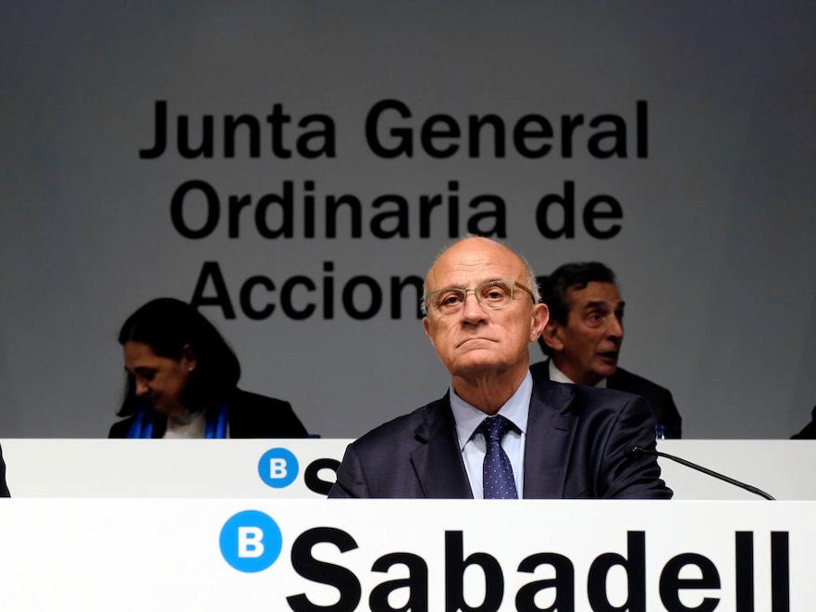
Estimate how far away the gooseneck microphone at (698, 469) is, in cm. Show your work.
Opposite edges: (636, 447), (775, 497)
Actual size across the line of sight ≈ 22.6 cm
Apparent size = √((775 − 636)² + (497 − 447)²) = 148 px
Focal length ≈ 2780 px
Distance from the camera = focal length × actual size ÷ apparent size = 2780 × 22.6 ÷ 148 = 424.5 cm
